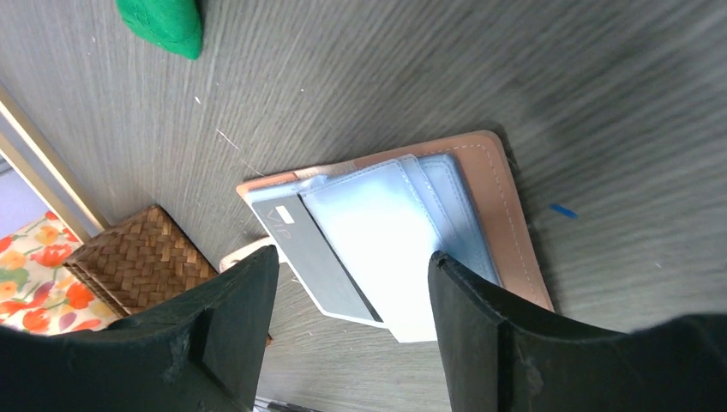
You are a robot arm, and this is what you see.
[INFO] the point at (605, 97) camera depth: 8.7 centimetres
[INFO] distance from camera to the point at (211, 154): 22.3 centimetres
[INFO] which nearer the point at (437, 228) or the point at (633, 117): the point at (633, 117)
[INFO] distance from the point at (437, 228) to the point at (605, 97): 6.7 centimetres
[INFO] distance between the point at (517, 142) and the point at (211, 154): 17.8 centimetres
